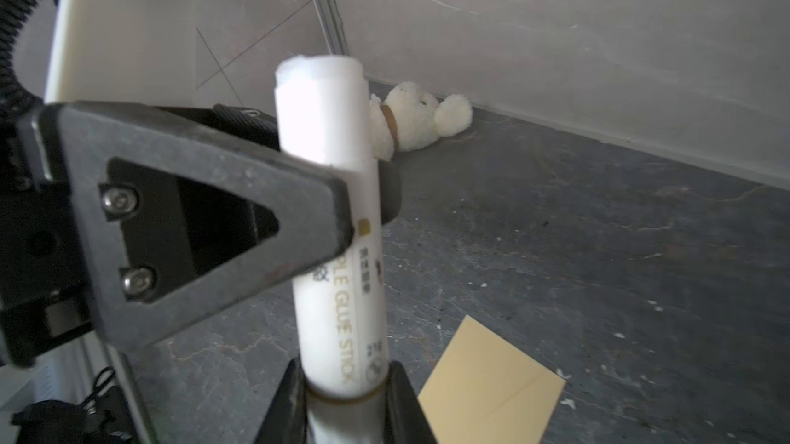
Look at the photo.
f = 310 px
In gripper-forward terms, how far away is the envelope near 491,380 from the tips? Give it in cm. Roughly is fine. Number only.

15

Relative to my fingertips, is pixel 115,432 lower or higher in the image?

lower

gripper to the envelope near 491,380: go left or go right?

right

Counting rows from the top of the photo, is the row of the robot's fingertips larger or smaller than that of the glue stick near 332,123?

larger

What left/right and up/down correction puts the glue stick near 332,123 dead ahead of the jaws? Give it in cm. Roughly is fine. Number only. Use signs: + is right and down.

[0, -7]

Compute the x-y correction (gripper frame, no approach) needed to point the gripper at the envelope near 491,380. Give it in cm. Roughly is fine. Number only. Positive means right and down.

[16, 23]

